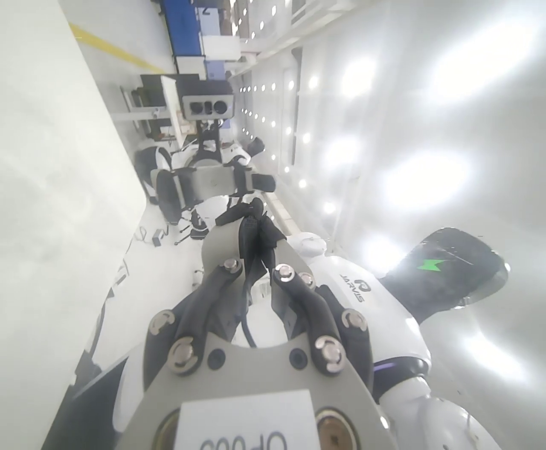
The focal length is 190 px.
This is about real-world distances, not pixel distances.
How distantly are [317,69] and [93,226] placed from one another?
5.238 meters

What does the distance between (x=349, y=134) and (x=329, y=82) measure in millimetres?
1264

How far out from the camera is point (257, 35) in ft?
18.377

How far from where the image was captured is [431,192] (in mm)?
2218

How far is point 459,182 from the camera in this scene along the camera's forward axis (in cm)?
198.3

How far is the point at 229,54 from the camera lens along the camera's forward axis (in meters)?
5.330

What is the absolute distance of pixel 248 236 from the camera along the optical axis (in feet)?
0.401

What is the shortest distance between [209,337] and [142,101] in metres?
3.325

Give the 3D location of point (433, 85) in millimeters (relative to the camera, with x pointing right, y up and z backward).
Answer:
(1800, 1459, -2002)

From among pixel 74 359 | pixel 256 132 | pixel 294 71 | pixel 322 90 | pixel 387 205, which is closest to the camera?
pixel 74 359

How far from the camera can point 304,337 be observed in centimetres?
7.0

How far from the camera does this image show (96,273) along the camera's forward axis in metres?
0.357

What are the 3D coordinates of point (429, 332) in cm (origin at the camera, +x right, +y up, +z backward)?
(263.0, -171.5, -300.1)

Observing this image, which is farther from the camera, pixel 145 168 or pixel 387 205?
pixel 387 205

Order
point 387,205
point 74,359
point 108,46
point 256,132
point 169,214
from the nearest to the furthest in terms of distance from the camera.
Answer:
point 169,214 < point 74,359 < point 108,46 < point 387,205 < point 256,132

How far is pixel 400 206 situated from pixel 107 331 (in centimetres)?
347.3

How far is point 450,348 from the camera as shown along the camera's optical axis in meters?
2.755

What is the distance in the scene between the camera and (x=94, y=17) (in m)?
1.807

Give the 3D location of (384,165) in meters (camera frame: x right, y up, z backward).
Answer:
(1.817, 0.861, -2.823)

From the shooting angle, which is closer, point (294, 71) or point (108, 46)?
point (108, 46)

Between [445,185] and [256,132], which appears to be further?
[256,132]

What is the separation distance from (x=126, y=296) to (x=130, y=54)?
316.7 cm

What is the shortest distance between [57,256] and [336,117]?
4.556 metres
